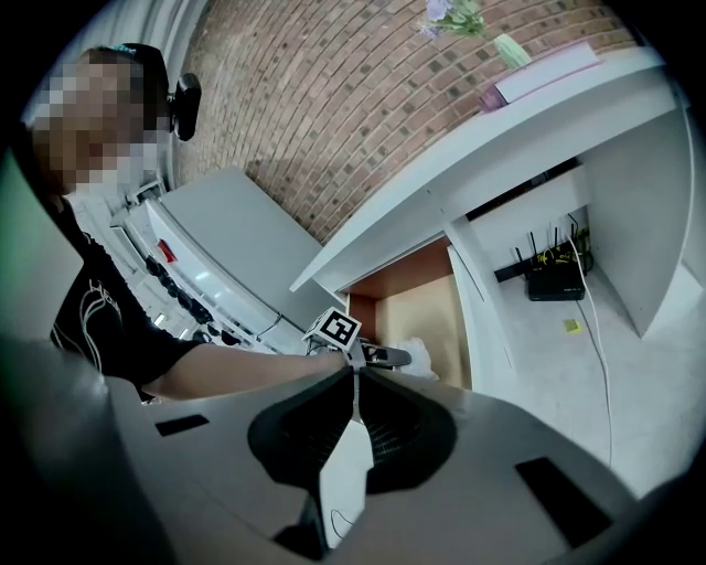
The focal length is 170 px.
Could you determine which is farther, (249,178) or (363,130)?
(249,178)

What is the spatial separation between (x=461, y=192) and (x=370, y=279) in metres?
0.256

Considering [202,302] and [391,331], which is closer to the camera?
[391,331]

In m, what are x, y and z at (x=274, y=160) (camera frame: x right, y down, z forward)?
(-0.471, -0.714, 0.787)

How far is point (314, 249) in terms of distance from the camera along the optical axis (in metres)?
1.008

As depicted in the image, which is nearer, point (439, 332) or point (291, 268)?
point (439, 332)

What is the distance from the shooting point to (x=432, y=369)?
0.306 metres

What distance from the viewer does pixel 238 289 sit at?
63.5 cm

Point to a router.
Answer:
(555, 285)

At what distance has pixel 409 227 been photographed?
0.782 ft

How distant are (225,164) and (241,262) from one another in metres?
0.896

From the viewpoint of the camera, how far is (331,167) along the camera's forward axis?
0.740 meters

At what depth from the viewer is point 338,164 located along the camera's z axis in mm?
722

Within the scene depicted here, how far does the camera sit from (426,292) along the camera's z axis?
0.383 m

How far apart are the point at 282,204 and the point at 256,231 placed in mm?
330

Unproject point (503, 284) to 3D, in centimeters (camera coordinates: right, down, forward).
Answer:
(84.7, 0.9, 76.0)

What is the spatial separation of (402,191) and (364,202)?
74.0 centimetres

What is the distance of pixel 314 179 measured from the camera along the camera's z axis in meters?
0.811
